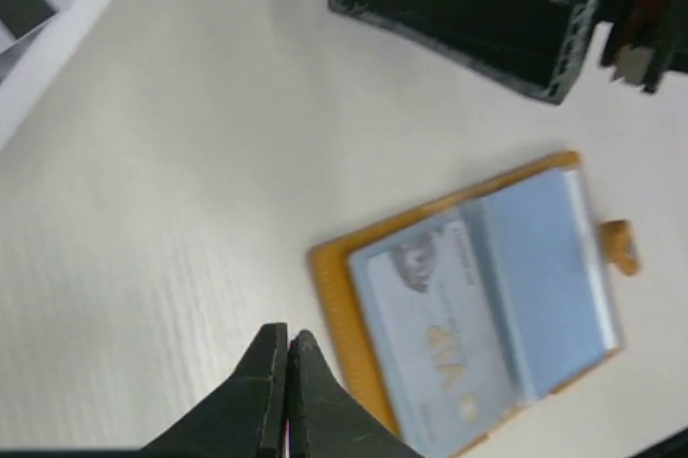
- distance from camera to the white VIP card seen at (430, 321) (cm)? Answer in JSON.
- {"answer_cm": 24.8}
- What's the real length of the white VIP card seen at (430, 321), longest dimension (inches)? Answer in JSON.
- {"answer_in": 3.7}
